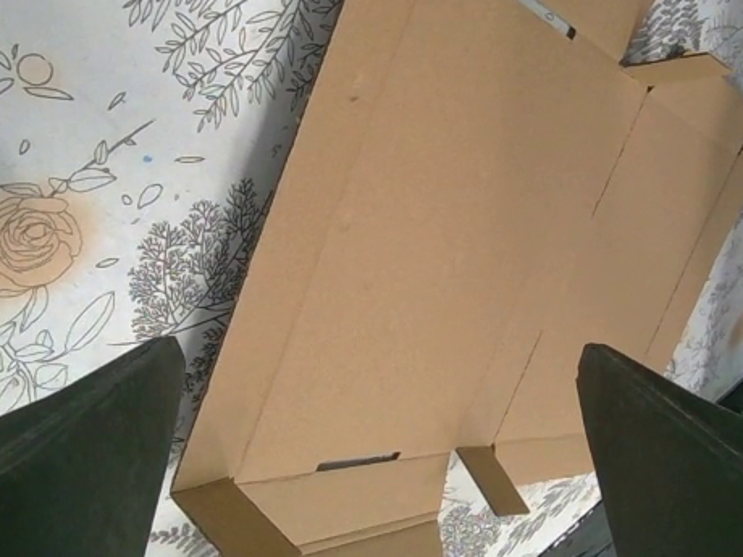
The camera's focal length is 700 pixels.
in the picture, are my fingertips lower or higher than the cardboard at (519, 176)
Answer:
lower
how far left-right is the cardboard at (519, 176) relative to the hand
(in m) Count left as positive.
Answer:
-0.056
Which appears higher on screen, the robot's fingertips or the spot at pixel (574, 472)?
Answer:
the robot's fingertips
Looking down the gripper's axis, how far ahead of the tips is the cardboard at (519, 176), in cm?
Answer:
13.6
